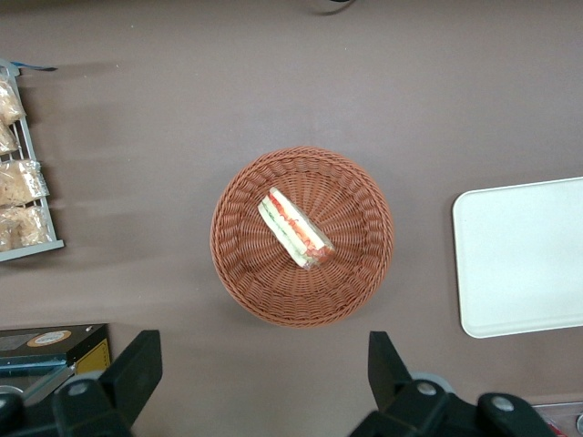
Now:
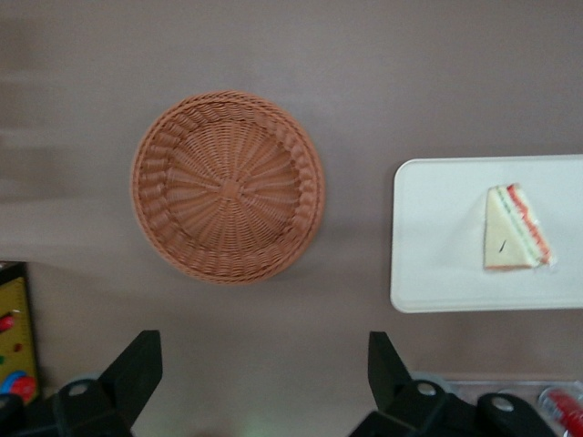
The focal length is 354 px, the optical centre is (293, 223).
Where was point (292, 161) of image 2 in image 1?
[356, 204]
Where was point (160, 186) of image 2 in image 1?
[234, 239]
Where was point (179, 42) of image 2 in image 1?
[244, 108]
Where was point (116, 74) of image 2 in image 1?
[187, 141]
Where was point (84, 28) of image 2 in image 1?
[158, 105]
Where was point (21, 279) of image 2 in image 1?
[105, 341]
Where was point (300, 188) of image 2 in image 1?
[365, 228]
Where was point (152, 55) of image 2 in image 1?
[220, 121]
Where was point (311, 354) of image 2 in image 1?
hidden
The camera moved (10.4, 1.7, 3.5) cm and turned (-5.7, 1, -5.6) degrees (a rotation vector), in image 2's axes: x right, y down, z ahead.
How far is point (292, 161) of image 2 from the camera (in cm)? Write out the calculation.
Same point in image 1: (356, 204)
Lens distortion: small
With the camera's turn undone = (356, 204) rotated by (5.7, -1, 5.6) degrees = (354, 175)
Shift in x = 354 - 292 = 62 px
Pixels from centre = 354 - 293 = 61 px
Depth = (focal length * move right - pixels from centre * move ahead) / shift = (354 * 10.4 - 61 * 3.5) / 62 = (3681.6 - 213.5) / 62 = 3468.1 / 62 = 55.9 cm
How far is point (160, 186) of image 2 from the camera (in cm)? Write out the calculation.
Same point in image 1: (234, 239)
Lens distortion: small
With the camera's turn undone = (234, 239) rotated by (5.7, -1, 5.6) degrees = (228, 198)
Shift in x = 228 - 160 = 68 px
Pixels from centre = 228 - 293 = -65 px
Depth = (focal length * move right - pixels from centre * move ahead) / shift = (354 * 10.4 - (-65) * 3.5) / 68 = (3681.6 - (-227.5)) / 68 = 3909.1 / 68 = 57.5 cm
